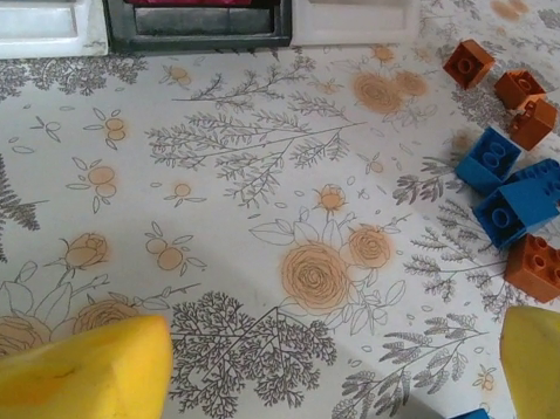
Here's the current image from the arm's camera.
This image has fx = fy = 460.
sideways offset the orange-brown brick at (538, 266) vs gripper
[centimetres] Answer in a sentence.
The lateral shift required before the jaws line up with the orange-brown brick at (538, 266) is 13 cm to the right.
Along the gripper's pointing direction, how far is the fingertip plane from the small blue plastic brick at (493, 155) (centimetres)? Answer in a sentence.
Only counting the approach direction, the small blue plastic brick at (493, 155) is forward of the fingertip plane by 24 cm.
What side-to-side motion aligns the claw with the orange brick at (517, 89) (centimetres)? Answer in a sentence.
The left/right displacement of the orange brick at (517, 89) relative to the tool tip is 17 cm to the right.
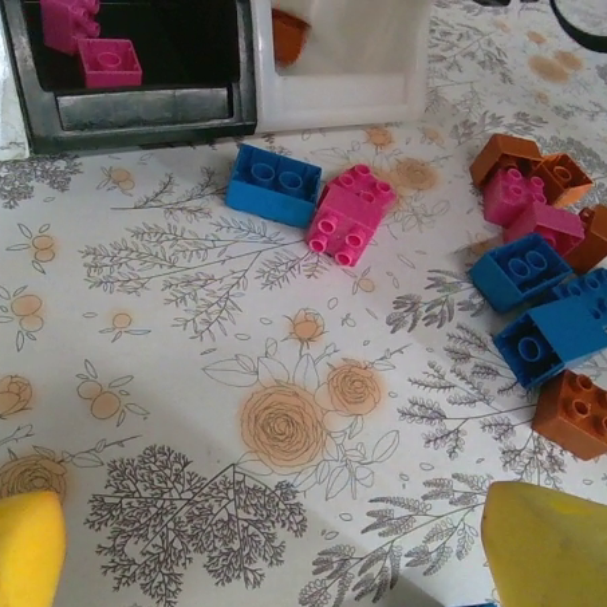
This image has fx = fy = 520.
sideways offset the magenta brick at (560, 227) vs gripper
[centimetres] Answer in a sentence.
The lateral shift required before the jaws line up with the magenta brick at (560, 227) is 17 cm to the right.
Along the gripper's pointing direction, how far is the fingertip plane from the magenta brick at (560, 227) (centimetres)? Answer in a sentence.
Only counting the approach direction, the magenta brick at (560, 227) is forward of the fingertip plane by 23 cm.
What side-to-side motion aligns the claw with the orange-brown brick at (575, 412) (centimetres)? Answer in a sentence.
The left/right displacement of the orange-brown brick at (575, 412) relative to the tool tip is 15 cm to the right.
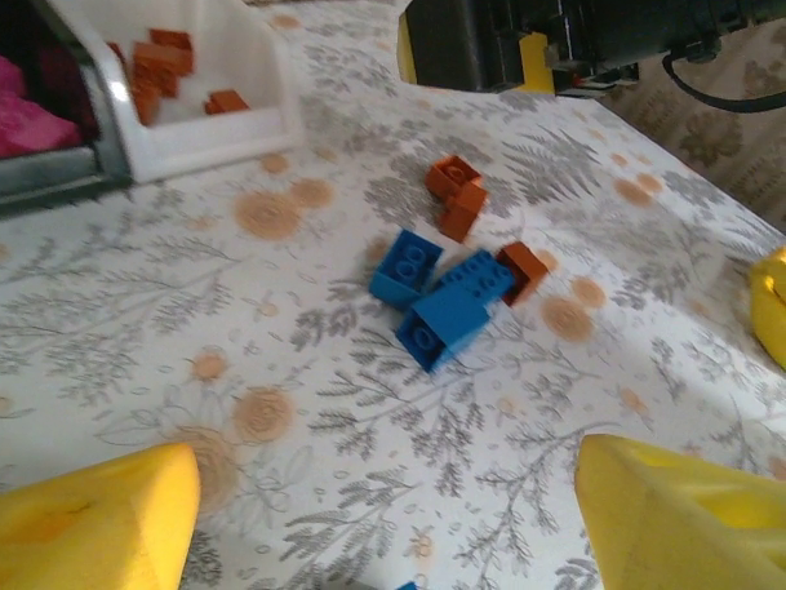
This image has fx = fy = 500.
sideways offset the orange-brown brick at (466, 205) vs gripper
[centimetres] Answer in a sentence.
The lateral shift required before the jaws line up with the orange-brown brick at (466, 205) is 6 cm to the right.
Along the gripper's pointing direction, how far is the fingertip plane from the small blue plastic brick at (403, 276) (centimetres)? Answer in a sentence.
Only counting the approach direction, the small blue plastic brick at (403, 276) is forward of the fingertip plane by 21 cm.
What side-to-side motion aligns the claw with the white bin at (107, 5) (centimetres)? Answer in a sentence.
The left/right displacement of the white bin at (107, 5) relative to the tool tip is 20 cm to the left.
